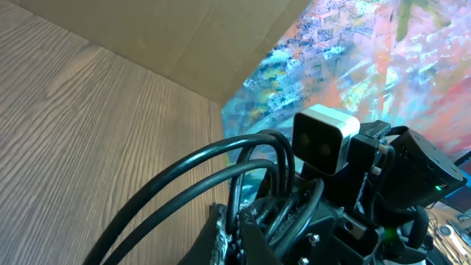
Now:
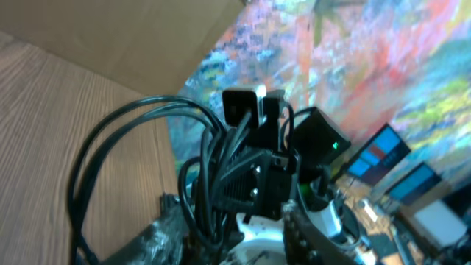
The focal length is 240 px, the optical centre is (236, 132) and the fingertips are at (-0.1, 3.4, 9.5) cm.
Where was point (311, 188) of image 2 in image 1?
[399, 234]
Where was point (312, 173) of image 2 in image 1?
[400, 216]
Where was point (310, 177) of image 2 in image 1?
[396, 220]
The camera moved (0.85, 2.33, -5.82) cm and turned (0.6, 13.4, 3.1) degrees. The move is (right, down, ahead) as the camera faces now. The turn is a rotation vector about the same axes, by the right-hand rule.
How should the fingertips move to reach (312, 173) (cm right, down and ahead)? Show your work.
In image 1: (400, 216)
Lens distortion: small
With the camera's turn undone = (400, 216) rotated by (-0.6, -13.4, -3.1) degrees = (332, 202)
Parallax in y = 202 − 173 = 29 px
Pixels from centre = 202 − 132 = 70 px
Depth = (focal length × move down − pixels from centre × move ahead) / parallax = (240 × 2.33 − 70 × (-5.82)) / 29 = (559.2 − (-407.4)) / 29 = 966.6 / 29 = 33.3 cm
Right of the camera = (x − centre x) × depth / focal length = (312 − 236) × 33.3 / 240 = 10.5 cm
Down from the camera = (y − centre y) × depth / focal length = (173 − 132) × 33.3 / 240 = 5.7 cm
From the fingertips = (right, down, depth) − fingertips = (10.5, 5.7, 33.3) − (-0.1, 3.4, 9.5) = (10.6, 2.3, 23.8) cm
Between the fingers? no
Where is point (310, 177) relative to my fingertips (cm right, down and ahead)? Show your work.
In image 1: (396, 220)
Lens distortion: small
With the camera's turn undone = (396, 220) rotated by (-0.6, -13.4, -3.1) degrees = (329, 206)
Parallax in y = 206 − 177 = 29 px
Pixels from centre = 206 − 132 = 74 px
Depth = (focal length × move down − pixels from centre × move ahead) / parallax = (240 × 2.33 − 74 × (-5.82)) / 29 = (559.2 − (-430.68)) / 29 = 989.88 / 29 = 34.1 cm
Right of the camera = (x − centre x) × depth / focal length = (310 − 236) × 34.1 / 240 = 10.5 cm
Down from the camera = (y − centre y) × depth / focal length = (177 − 132) × 34.1 / 240 = 6.4 cm
From the fingertips = (right, down, depth) − fingertips = (10.5, 6.4, 34.1) − (-0.1, 3.4, 9.5) = (10.6, 3.0, 24.6) cm
Between the fingers? no
